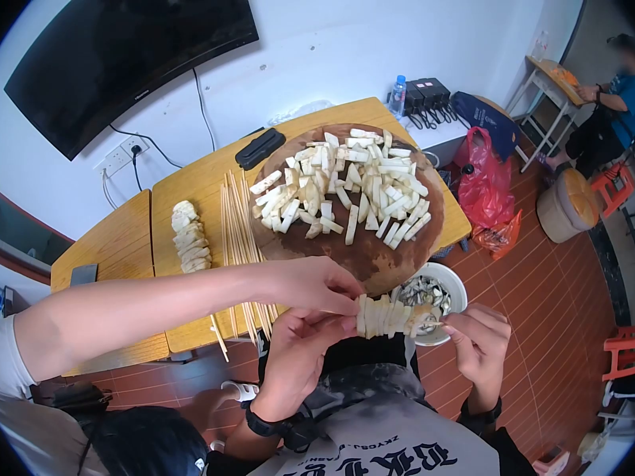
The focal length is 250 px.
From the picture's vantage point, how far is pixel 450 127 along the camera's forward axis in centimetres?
92.0

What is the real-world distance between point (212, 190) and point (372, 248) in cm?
33.4

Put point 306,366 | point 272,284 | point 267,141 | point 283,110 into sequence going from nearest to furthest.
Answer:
point 272,284, point 306,366, point 267,141, point 283,110

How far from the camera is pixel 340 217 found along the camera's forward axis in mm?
367

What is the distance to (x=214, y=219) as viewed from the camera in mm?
438

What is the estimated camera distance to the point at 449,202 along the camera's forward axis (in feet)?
1.30

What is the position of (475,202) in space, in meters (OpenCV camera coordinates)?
(0.715, -0.159, 0.934)

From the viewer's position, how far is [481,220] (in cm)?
102.1

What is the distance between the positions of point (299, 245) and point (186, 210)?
9.49 inches

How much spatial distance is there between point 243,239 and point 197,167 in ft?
0.75

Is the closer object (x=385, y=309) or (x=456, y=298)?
(x=385, y=309)

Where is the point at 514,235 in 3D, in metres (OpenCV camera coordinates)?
(1.076, -0.009, 1.014)

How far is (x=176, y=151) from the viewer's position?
76.3cm

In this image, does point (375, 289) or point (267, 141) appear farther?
point (267, 141)

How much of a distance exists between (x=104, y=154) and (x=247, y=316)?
0.79m

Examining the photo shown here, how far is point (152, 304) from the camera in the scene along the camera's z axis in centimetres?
18.2

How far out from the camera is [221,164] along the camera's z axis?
1.588 feet

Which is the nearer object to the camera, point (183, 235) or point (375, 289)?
point (375, 289)

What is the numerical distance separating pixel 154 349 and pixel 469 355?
0.52 metres

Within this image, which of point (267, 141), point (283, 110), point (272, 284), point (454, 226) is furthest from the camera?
point (283, 110)

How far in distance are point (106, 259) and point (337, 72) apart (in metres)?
0.96

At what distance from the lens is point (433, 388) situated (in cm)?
85.3

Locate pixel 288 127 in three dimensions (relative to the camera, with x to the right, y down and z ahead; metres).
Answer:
(-0.066, -0.244, 0.500)
